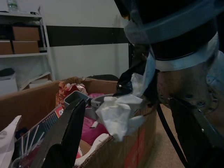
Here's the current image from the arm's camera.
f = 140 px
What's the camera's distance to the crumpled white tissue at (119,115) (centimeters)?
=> The crumpled white tissue at (119,115) sits about 8.9 centimeters away.
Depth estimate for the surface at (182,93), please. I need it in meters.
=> Depth: 0.116 meters.
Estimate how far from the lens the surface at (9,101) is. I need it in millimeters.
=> 350 millimeters from the camera.
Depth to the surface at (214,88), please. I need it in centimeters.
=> 11.3 centimeters from the camera.
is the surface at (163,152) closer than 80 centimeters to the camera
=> yep
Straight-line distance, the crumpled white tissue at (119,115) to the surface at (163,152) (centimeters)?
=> It comes to 33.9 centimeters.
